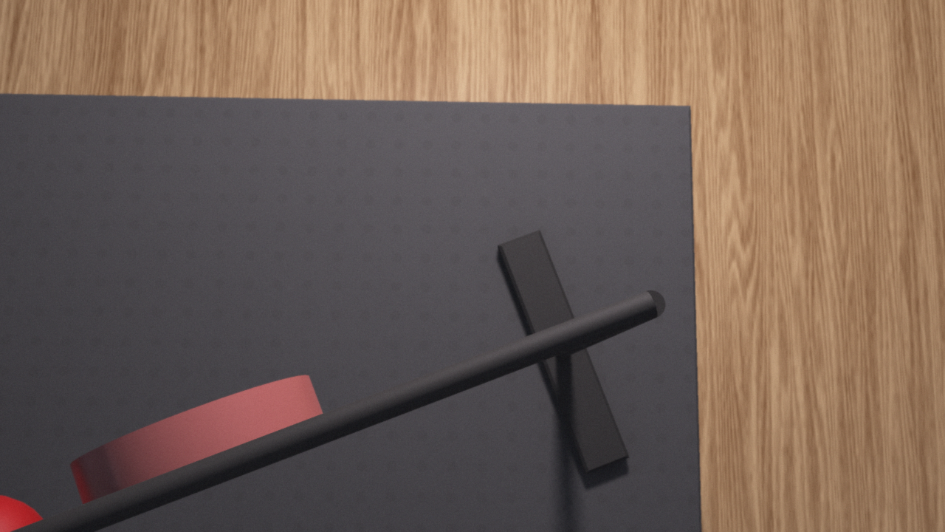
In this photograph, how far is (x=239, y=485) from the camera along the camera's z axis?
599mm

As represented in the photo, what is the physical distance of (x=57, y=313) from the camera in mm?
613

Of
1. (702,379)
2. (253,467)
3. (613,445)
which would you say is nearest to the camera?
(253,467)

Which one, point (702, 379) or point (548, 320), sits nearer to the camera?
point (548, 320)

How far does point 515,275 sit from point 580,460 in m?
0.127

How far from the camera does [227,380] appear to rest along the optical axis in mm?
609

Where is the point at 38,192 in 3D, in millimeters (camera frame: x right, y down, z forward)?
(-294, -50, 625)

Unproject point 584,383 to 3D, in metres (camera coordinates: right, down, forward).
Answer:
(0.073, 0.077, 0.602)

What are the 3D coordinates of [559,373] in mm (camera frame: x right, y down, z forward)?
(57, 70, 603)

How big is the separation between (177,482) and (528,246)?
338 millimetres

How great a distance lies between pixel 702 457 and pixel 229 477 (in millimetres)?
990

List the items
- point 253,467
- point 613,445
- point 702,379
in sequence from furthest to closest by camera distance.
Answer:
point 702,379
point 613,445
point 253,467

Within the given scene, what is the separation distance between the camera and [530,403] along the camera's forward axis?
61.1cm

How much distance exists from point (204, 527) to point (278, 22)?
2.856 ft

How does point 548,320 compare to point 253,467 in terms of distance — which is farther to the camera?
point 548,320

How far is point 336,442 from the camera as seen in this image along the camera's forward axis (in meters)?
0.604

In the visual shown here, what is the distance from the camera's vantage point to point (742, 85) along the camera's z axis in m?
1.295

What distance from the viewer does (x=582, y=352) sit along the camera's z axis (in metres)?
0.605

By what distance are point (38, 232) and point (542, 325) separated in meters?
0.344

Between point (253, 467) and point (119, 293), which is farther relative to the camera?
point (119, 293)

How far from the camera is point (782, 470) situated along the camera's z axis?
3.991 ft

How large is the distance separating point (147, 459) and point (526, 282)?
12.65 inches

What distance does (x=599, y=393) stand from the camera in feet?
1.973
